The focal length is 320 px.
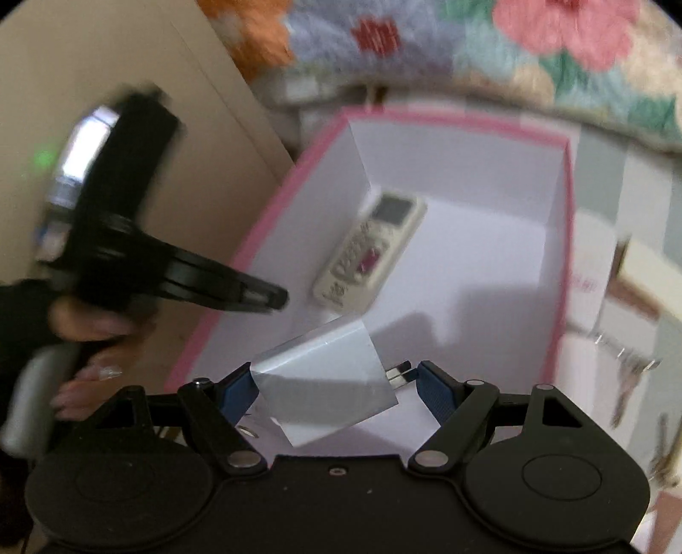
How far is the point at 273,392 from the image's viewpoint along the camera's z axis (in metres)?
0.118

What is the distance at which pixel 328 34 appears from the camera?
0.217m

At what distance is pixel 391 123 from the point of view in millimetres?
246

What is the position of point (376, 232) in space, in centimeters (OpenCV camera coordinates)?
(3.4, -5.9, 29.3)

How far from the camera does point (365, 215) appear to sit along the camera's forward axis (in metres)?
0.308

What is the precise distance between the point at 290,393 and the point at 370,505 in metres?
0.077

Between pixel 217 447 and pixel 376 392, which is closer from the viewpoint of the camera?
pixel 217 447

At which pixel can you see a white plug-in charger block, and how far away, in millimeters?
(324,379), 120 millimeters

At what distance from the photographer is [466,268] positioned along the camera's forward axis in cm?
26.5

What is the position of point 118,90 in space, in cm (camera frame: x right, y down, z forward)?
(-15.9, -14.6, 14.9)

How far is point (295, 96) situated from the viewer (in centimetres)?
29.6

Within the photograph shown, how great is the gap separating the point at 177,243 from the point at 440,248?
237 millimetres

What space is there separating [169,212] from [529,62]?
13.58 inches

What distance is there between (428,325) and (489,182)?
0.141 metres

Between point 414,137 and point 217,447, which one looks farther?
point 414,137

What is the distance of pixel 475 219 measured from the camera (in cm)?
28.3

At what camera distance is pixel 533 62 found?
18.8 centimetres

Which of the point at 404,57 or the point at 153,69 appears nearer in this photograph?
the point at 153,69
